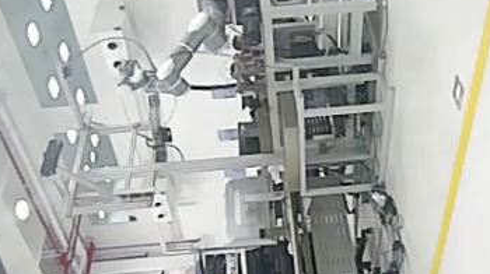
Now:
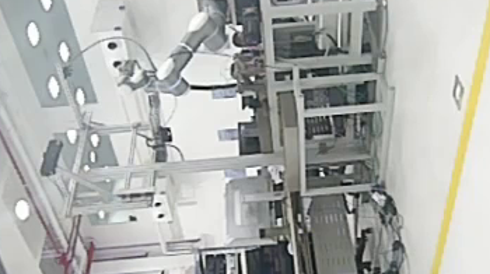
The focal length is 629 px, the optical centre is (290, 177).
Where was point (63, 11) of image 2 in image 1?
[63, 11]
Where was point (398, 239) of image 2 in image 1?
[398, 239]
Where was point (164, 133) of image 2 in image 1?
[164, 133]
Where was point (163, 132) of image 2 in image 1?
[163, 132]
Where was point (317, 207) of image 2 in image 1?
[317, 207]
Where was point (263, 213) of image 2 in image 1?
[263, 213]
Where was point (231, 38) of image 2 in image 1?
[231, 38]
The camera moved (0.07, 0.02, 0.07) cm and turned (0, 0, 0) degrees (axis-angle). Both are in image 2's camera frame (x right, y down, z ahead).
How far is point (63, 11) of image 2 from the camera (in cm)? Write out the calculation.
In image 1: (63, 11)
Lens distortion: small
With the camera's turn undone = (63, 11) rotated by (0, 0, 0) degrees = (63, 11)
Disparity in x = 63 - 63 = 0 px, too small to triangulate
Estimated depth ≈ 676.2 cm
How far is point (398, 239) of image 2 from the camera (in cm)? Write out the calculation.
In image 1: (398, 239)
Lens distortion: small
With the camera's turn undone = (398, 239) rotated by (0, 0, 0) degrees = (398, 239)
Disparity in x = 398 - 398 = 0 px, too small to triangulate
Estimated depth ≈ 443.1 cm
